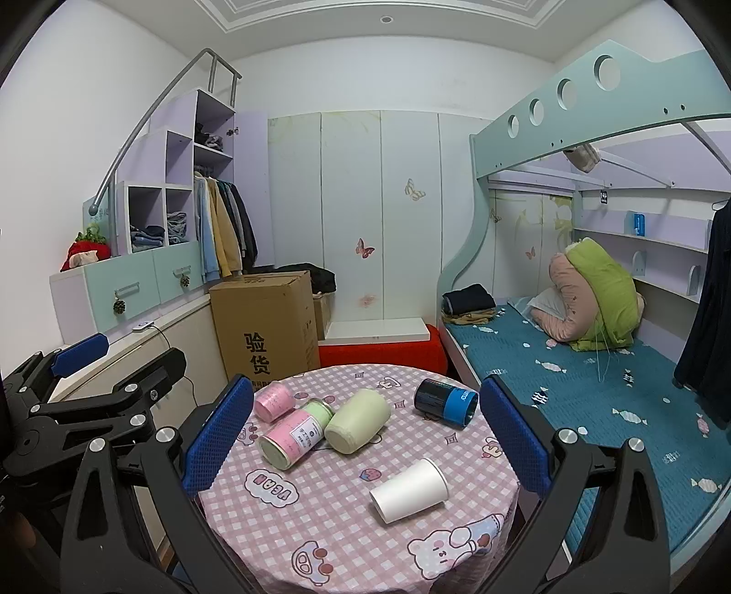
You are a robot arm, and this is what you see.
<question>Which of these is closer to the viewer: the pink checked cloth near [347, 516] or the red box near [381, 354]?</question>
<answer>pink checked cloth</answer>
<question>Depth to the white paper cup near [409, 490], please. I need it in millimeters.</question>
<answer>289</answer>
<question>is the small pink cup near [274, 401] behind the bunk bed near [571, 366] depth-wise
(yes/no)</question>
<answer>no</answer>
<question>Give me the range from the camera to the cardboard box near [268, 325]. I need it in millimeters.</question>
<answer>1246</answer>
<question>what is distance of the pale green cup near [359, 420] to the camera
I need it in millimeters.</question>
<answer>429</answer>
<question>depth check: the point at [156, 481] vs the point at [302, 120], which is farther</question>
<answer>point at [302, 120]</answer>
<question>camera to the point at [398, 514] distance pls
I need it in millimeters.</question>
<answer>274</answer>
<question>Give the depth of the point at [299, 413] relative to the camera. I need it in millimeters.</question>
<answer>445</answer>
